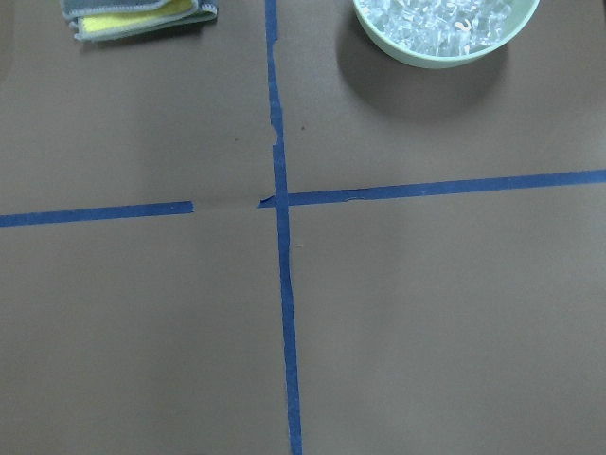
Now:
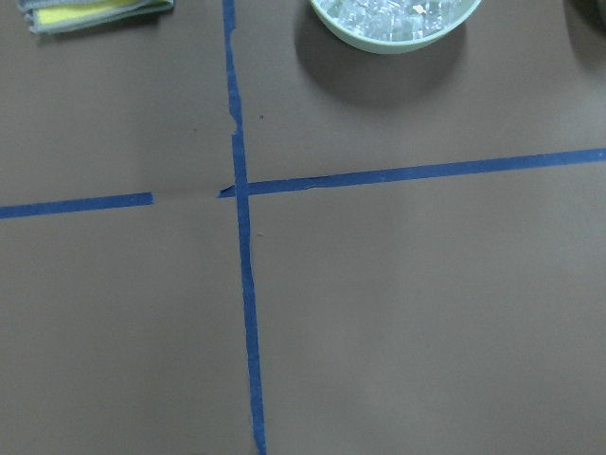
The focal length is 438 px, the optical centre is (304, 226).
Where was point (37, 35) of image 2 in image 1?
[81, 42]
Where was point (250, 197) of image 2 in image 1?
[290, 208]
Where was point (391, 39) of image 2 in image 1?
[437, 54]
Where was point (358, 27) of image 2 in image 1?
[404, 41]
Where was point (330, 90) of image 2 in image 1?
[372, 103]
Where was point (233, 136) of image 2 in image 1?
[274, 147]
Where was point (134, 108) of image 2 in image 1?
[176, 117]
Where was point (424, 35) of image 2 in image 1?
[471, 51]
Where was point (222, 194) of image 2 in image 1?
[262, 204]
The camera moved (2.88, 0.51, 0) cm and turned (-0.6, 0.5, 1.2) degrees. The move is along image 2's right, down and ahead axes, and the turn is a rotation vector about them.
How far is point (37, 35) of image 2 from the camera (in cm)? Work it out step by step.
Match in image 1: (81, 42)
Lens distortion: small
Without the rotation = (81, 42) rotated by (0.6, -0.5, -1.2) degrees = (71, 41)
Shift in x = 71 - 37 = 34 px
Pixels from centre = 71 - 304 = -233 px
Depth = (focal length * move right - pixels from centre * move ahead) / shift = (438 * 2.88 - (-233) * 0) / 34 = (1261.44 - 0) / 34 = 1261.44 / 34 = 37.1 cm
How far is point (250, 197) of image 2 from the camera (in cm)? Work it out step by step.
Match in image 1: (290, 208)
Lens distortion: small
Without the rotation = (290, 208) rotated by (0.6, -0.5, -1.2) degrees = (286, 204)
Shift in x = 286 - 250 = 36 px
Pixels from centre = 286 - 304 = -18 px
Depth = (focal length * move right - pixels from centre * move ahead) / shift = (438 * 2.88 - (-18) * 0) / 36 = (1261.44 - 0) / 36 = 1261.44 / 36 = 35.0 cm
